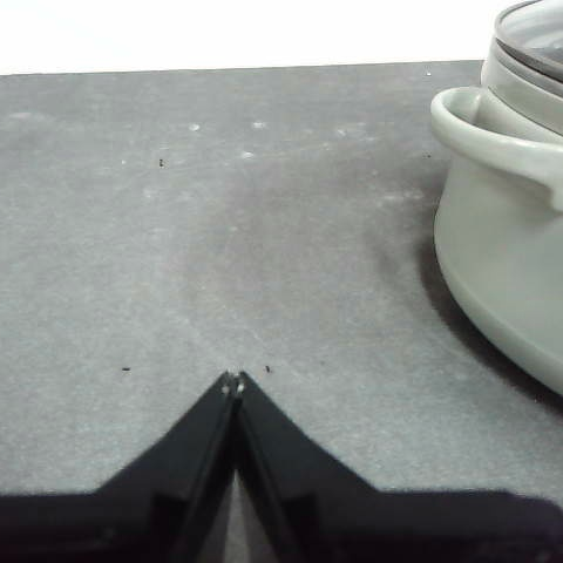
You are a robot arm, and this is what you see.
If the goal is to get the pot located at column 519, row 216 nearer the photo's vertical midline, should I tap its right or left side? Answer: right
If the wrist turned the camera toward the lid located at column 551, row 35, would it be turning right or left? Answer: right
